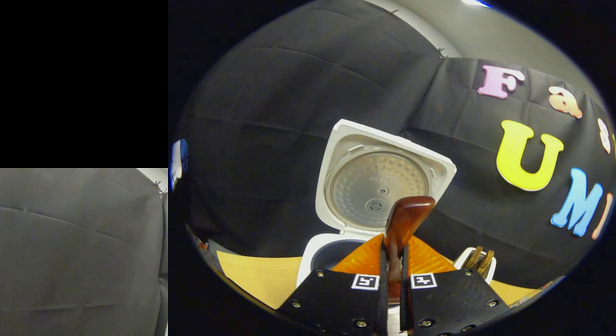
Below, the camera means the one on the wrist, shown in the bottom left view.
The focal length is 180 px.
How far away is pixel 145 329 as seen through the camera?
960 millimetres

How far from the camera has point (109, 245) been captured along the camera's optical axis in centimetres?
91.6

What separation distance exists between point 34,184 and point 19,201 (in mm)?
110

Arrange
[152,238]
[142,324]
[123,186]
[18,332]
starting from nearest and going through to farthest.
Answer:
[18,332], [142,324], [123,186], [152,238]

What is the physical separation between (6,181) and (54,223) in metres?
0.301

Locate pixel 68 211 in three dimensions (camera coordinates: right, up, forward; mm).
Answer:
(-79, 210, 767)

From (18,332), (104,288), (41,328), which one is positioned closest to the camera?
(18,332)

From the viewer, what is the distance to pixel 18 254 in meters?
0.600

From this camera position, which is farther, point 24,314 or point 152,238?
point 152,238

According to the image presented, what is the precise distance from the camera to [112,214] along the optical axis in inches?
38.08

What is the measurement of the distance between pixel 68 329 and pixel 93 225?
0.571 m

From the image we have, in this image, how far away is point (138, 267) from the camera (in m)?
1.048

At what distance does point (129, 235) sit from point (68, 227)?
1.474 ft

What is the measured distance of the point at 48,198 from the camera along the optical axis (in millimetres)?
706

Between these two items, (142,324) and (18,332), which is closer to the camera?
(18,332)

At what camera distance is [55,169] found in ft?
2.433

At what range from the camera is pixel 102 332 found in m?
0.792

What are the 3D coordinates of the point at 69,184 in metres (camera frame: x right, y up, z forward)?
(-0.090, 0.376, 0.787)

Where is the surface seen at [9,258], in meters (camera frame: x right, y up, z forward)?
(-0.269, -0.015, 0.578)

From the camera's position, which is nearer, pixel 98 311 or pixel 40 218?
pixel 40 218

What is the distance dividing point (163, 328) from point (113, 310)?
1.456 feet

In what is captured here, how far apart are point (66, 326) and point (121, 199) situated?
880 mm

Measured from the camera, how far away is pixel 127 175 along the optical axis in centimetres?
111.9
